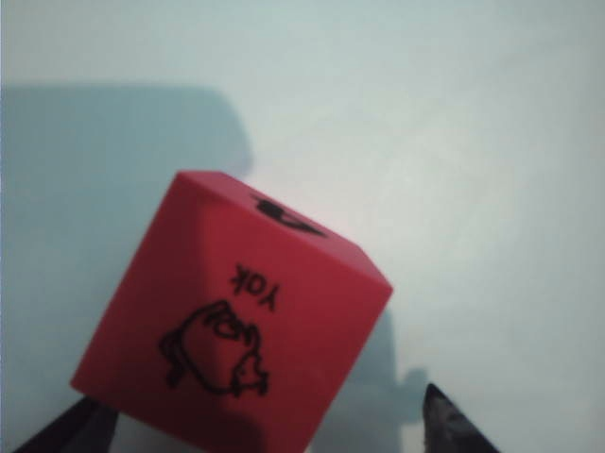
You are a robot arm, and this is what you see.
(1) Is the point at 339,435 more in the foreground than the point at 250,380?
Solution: No
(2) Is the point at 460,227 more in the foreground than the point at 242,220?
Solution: No
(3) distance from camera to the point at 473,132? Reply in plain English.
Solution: The point at 473,132 appears at a camera distance of 13.4 centimetres.
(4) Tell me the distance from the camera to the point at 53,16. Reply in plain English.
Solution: In camera coordinates, the point at 53,16 has a depth of 12.4 centimetres.
